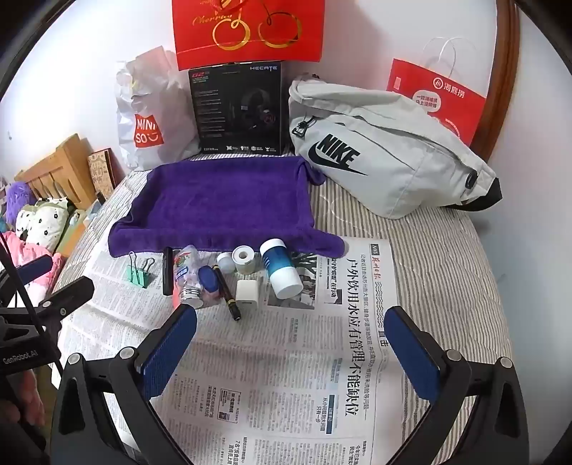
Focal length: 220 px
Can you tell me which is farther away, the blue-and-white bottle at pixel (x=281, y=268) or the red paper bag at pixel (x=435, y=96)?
The red paper bag, it's more distant.

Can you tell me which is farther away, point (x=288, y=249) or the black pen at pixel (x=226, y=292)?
Point (x=288, y=249), it's more distant.

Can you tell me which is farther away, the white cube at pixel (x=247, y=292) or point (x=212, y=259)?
Point (x=212, y=259), it's more distant.

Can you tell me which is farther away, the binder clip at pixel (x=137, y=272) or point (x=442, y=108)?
Point (x=442, y=108), it's more distant.

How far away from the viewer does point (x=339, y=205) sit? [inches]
About 15.5 inches from the camera.

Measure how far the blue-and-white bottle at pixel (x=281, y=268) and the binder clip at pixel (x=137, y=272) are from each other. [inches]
I get 8.6 inches.

